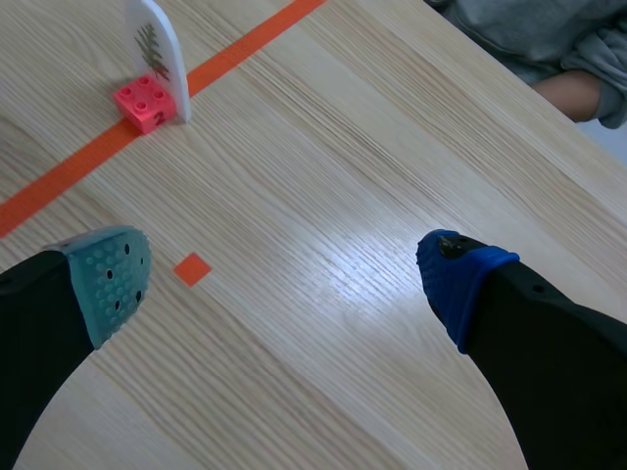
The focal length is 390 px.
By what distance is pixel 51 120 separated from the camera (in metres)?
0.284

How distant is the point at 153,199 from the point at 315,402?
189 mm

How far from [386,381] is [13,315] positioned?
0.840 ft

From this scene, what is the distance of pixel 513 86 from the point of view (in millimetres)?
437

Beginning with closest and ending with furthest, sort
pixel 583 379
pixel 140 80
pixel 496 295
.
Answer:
pixel 583 379 → pixel 496 295 → pixel 140 80

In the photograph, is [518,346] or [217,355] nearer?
[518,346]

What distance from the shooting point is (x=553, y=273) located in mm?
360

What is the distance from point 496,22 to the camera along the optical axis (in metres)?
0.488

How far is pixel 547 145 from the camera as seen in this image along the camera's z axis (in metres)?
0.418

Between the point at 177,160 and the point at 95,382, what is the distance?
166mm

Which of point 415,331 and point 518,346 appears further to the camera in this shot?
point 415,331

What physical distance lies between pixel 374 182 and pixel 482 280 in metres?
0.256

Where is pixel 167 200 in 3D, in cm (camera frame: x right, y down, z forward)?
(-11.5, -2.5, 28.7)

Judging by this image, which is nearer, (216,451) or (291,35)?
(216,451)

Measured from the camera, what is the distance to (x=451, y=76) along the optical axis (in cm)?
41.6

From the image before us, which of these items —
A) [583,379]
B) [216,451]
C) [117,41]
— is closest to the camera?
[583,379]

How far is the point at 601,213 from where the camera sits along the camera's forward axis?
0.405 m

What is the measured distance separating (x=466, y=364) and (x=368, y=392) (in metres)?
0.087

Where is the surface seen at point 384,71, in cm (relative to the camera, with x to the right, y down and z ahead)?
(6.7, -16.6, 39.3)

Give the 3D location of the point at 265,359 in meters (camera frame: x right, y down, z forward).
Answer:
(-0.037, 0.088, 0.267)

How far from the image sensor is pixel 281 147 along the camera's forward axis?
0.330 m

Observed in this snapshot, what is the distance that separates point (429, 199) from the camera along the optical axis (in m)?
0.351
